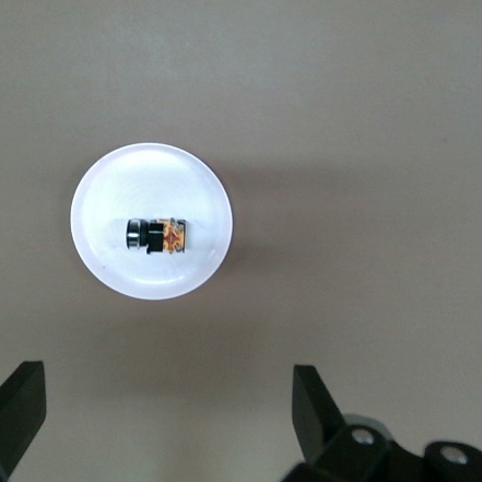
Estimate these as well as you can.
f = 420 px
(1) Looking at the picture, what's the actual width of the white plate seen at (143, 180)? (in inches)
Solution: 7.3 in.
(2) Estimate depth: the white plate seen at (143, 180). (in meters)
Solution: 0.487 m.
